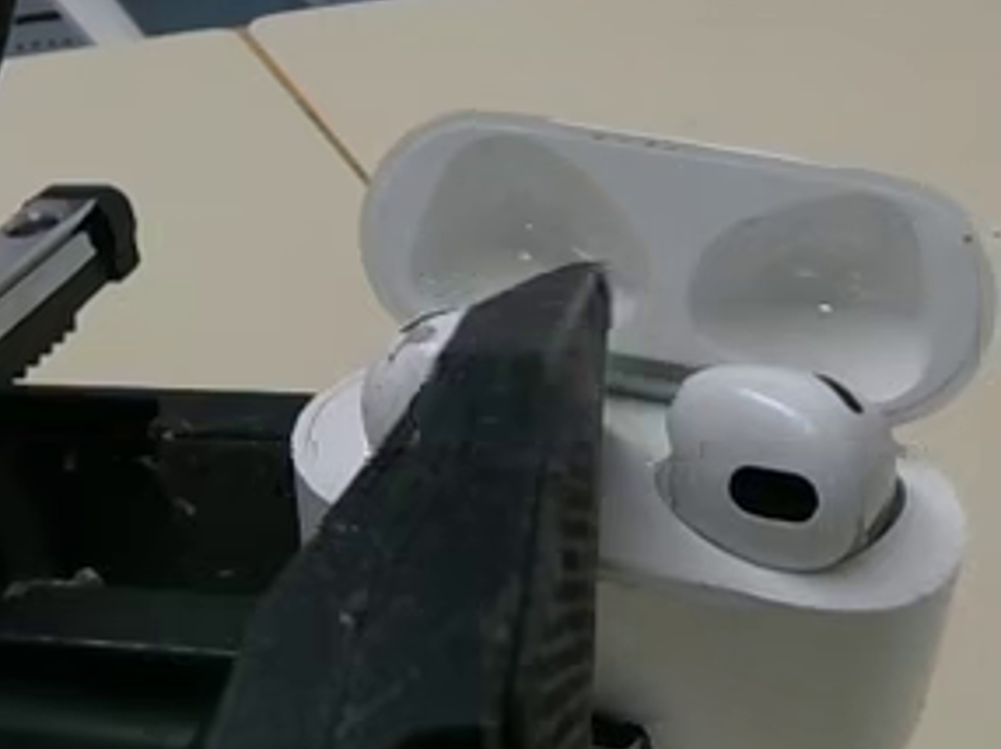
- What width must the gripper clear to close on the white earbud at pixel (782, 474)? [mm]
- 17 millimetres
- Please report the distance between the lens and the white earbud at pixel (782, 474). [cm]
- 10.0 centimetres
